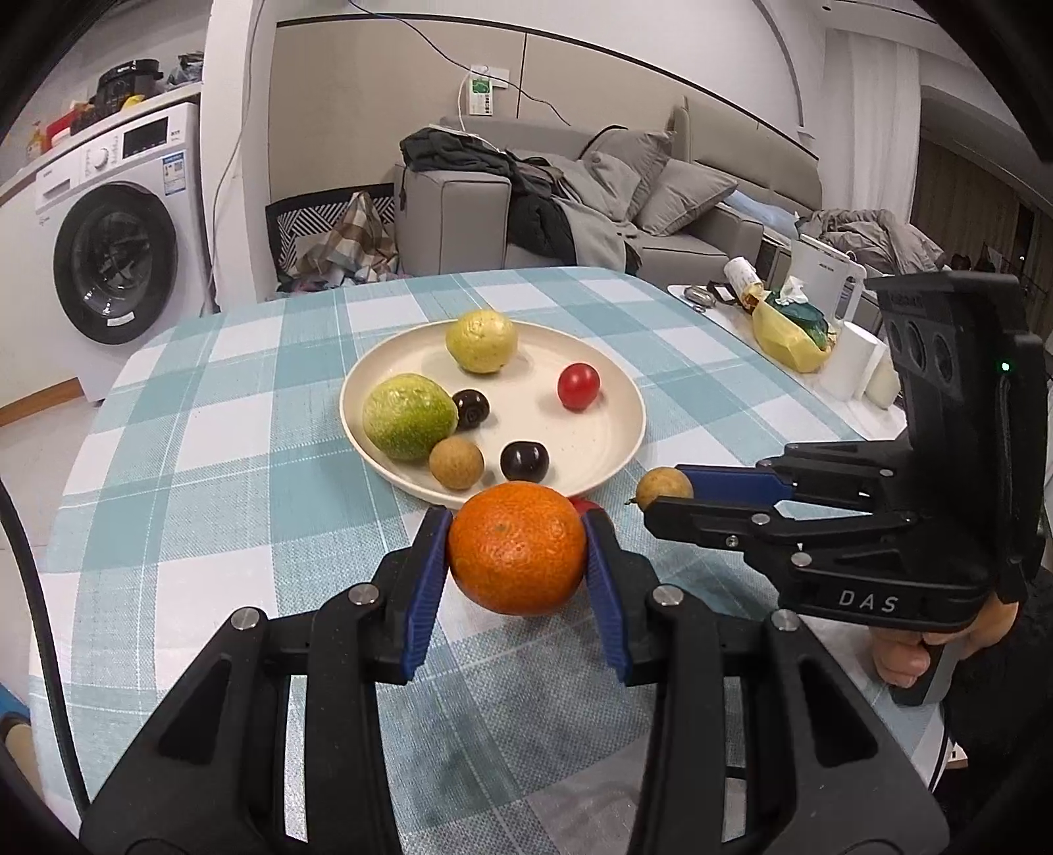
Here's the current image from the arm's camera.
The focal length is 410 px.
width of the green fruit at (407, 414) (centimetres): 4.7
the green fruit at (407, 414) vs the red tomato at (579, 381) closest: green fruit
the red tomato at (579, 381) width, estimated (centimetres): 2.9
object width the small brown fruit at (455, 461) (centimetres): 2.8
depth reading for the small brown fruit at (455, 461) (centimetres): 20.4
